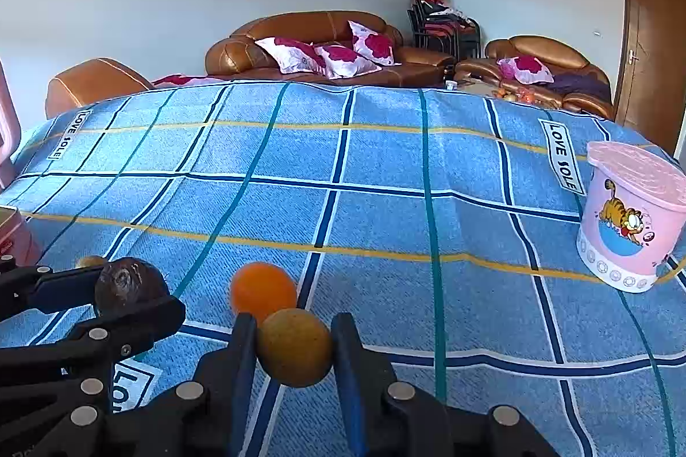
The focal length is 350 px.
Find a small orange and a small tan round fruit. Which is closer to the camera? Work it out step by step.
Small orange: at (262, 288), depth ≈ 17.6 cm
Small tan round fruit: at (294, 343), depth ≈ 10.6 cm
Comparison: 10.6 < 17.6
Closer to the camera: small tan round fruit
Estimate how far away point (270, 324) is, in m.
0.111
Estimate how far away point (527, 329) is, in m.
0.163
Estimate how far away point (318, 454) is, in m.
0.126
